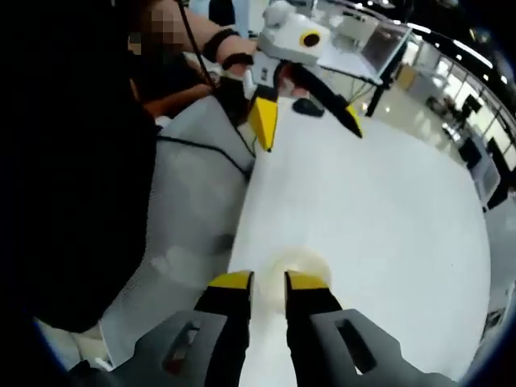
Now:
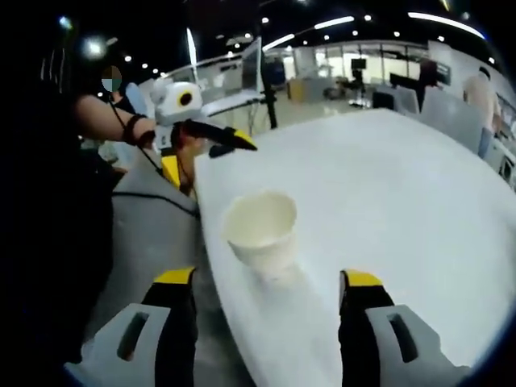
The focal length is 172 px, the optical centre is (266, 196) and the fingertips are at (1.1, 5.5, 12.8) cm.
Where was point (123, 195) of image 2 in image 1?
[171, 141]
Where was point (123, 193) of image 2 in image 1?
[171, 139]
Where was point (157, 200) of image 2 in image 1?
[212, 152]
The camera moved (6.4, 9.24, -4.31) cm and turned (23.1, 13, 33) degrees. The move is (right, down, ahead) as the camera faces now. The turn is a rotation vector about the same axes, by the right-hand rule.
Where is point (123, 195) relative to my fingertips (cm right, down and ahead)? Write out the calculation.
Same point in image 1: (171, 141)
Lens distortion: noticeable, but triangulation still works here
Without the rotation = (171, 141) rotated by (-23.1, -13, -33) degrees = (113, 291)
Parallax in y = 291 - 195 = 96 px
Pixels from centre = 291 - 196 = 95 px
Depth = (focal length * move down - pixels from centre * move ahead) / parallax = (172 * 9.24 - 95 * (-4.31)) / 96 = (1589.28 - (-409.45)) / 96 = 1998.73 / 96 = 20.8 cm
Right of the camera: about -23.4 cm
Down from the camera: about -0.1 cm
From the fingertips = (right, down, depth) - fingertips = (-23.4, -0.1, 20.8) - (1.1, 5.5, 12.8) = (-24.5, -5.6, 8.0) cm
Between the fingers? no
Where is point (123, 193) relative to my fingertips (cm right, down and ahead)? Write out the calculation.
Same point in image 1: (171, 139)
Lens distortion: noticeable, but triangulation still works here
Without the rotation = (171, 139) rotated by (-23.1, -13, -33) degrees = (112, 288)
Parallax in y = 288 - 193 = 95 px
Pixels from centre = 288 - 196 = 92 px
Depth = (focal length * move down - pixels from centre * move ahead) / parallax = (172 * 9.24 - 92 * (-4.31)) / 95 = (1589.28 - (-396.52)) / 95 = 1985.8 / 95 = 20.9 cm
Right of the camera: about -23.6 cm
Down from the camera: about -0.4 cm
From the fingertips = (right, down, depth) - fingertips = (-23.6, -0.4, 20.9) - (1.1, 5.5, 12.8) = (-24.7, -5.9, 8.1) cm
Between the fingers? no
